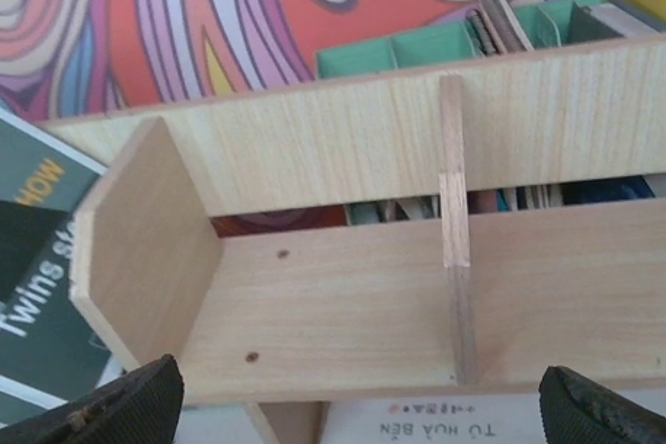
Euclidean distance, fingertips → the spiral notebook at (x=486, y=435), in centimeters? Roughly 28 centimeters.
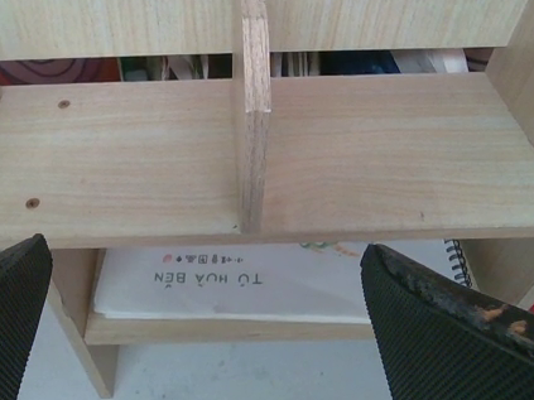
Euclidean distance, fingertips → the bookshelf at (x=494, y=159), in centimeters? Roughly 24 centimeters.
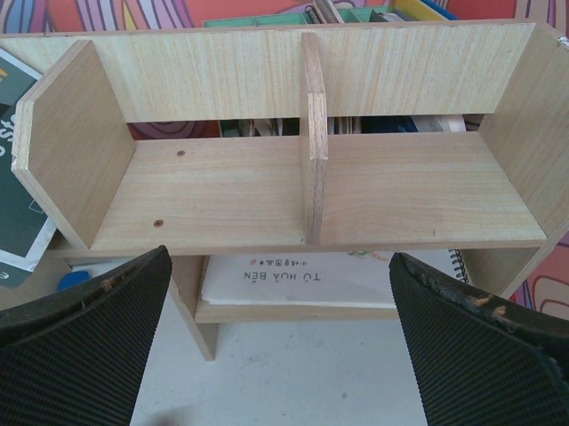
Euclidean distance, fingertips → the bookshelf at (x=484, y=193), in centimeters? Roughly 25 centimeters.
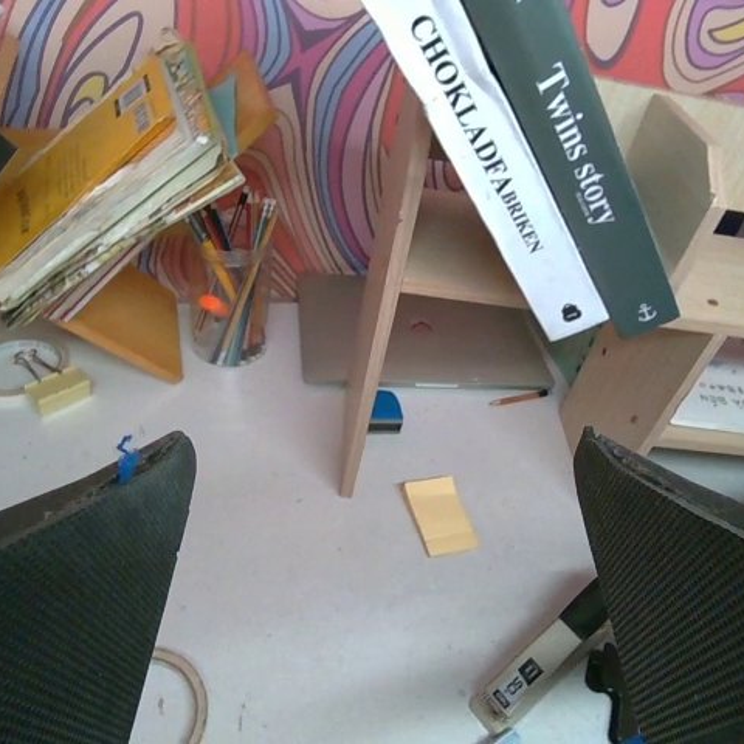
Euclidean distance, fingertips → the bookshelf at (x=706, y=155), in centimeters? Roughly 35 centimeters.
